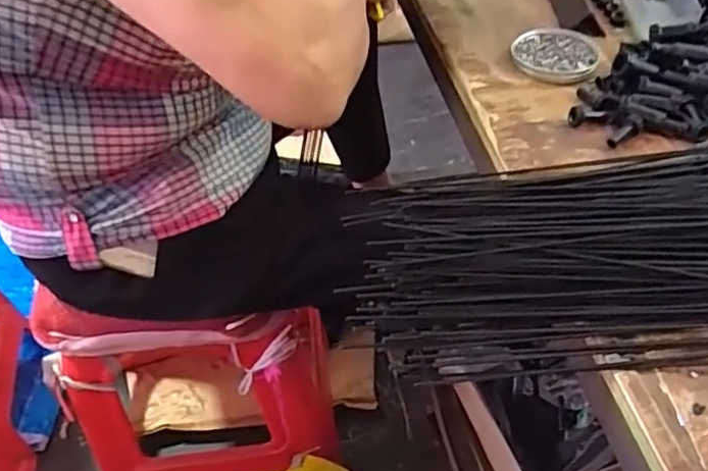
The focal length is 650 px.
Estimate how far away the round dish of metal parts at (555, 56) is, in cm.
67.8
